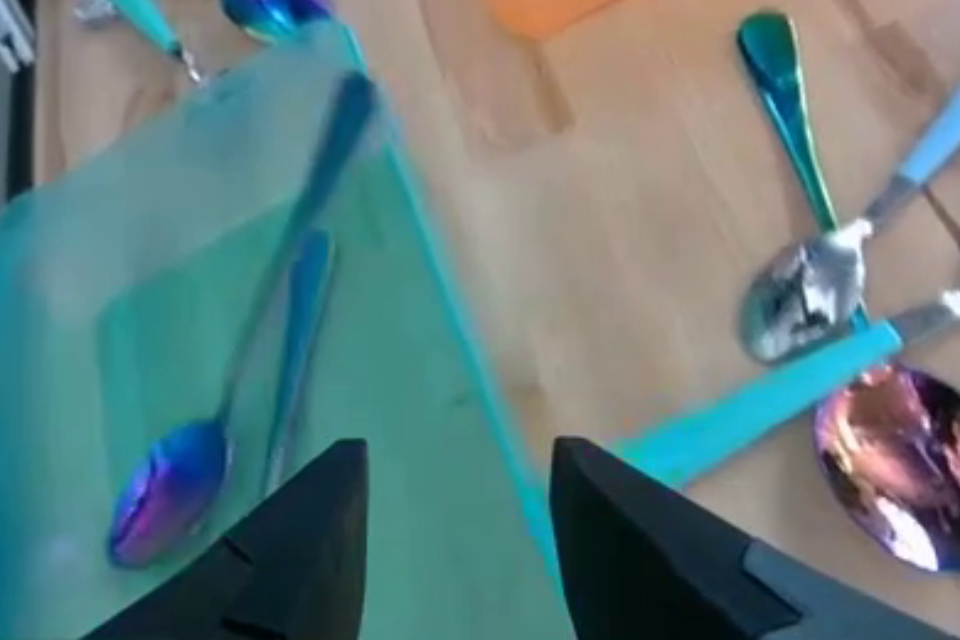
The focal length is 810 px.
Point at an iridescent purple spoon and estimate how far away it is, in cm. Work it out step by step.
Position in the image: (173, 486)
Opposite edges: (131, 565), (375, 107)
Size in the image = √((375 − 131)² + (565 − 107)²) = 519 px
Actual size ≈ 20.7 cm
Distance from the camera = focal length × actual size ÷ size in the image = 810 × 20.7 ÷ 519 = 32.3 cm
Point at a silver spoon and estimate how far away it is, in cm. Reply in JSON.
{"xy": [808, 286], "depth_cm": 24.6}
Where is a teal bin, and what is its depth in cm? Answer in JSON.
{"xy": [114, 264], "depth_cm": 36.4}
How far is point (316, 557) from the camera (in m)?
0.070
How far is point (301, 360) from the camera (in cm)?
31.8
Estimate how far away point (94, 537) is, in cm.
32.7
